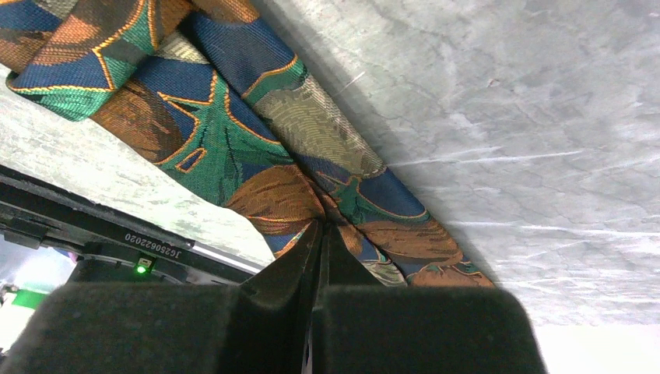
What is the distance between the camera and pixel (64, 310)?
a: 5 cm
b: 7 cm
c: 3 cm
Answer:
c
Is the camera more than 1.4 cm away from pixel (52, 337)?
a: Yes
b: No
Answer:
a
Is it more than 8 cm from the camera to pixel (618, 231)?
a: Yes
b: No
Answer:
a
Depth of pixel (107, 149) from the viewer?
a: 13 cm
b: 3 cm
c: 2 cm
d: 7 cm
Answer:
a
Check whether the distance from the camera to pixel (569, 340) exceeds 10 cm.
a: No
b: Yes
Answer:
b
